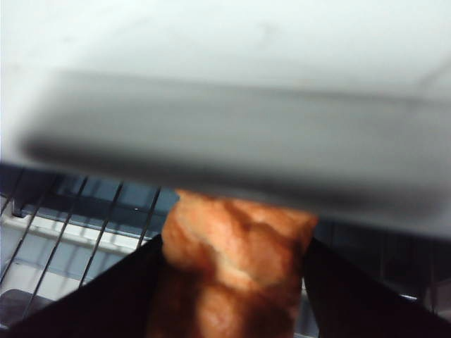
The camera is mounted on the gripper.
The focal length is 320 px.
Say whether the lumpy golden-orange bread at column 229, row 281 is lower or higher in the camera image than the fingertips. Lower.
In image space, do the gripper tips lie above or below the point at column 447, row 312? Above.
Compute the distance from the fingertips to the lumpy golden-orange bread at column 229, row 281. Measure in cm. 3.0 centimeters.
